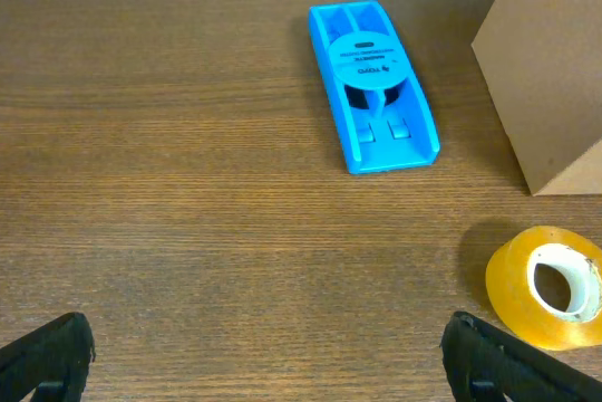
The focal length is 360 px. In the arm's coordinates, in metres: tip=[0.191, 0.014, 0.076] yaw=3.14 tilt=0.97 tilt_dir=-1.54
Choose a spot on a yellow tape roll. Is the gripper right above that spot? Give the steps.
Yellow tape roll: pixel (586, 325)
Going straight down, the gripper lands at: (276, 363)
Gap right in the picture ≈ 0.138 m
Gap up in the picture ≈ 0.014 m
Picture right, in the arm's axes = (cos(yaw), sin(yaw)) = (cos(3.14), sin(3.14)) = (-1.000, 0.002)
Picture up, in the arm's axes = (-sin(yaw), cos(yaw)) = (-0.002, -1.000)
Move = gap right × picture right + gap up × picture up = 0.138 × (-1.000, 0.002) + 0.014 × (-0.002, -1.000) = (-0.138, -0.014) m
Target = tip + move = (0.191, 0.014) + (-0.138, -0.014) = (0.053, 0.000) m
Length of the move = √((-0.138)² + (-0.014)²) = 0.139 m
Lined up (within 0.02 m)? 0.139 ≥ 0.02, so no
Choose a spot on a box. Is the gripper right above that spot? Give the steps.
Box: pixel (550, 45)
Going straight down, the gripper lands at: (276, 363)
Gap right in the picture ≈ 0.150 m
Gap up in the picture ≈ 0.153 m
Picture right, in the arm's axes = (cos(yaw), sin(yaw)) = (cos(3.14), sin(3.14)) = (-1.000, 0.002)
Picture up, in the arm's axes = (-sin(yaw), cos(yaw)) = (-0.002, -1.000)
Move = gap right × picture right + gap up × picture up = 0.150 × (-1.000, 0.002) + 0.153 × (-0.002, -1.000) = (-0.150, -0.153) m
Target = tip + move = (0.191, 0.014) + (-0.150, -0.153) = (0.041, -0.139) m
Length of the move = √((-0.150)² + (-0.153)²) = 0.214 m
Lined up (within 0.02 m)? 0.214 ≥ 0.02, so no
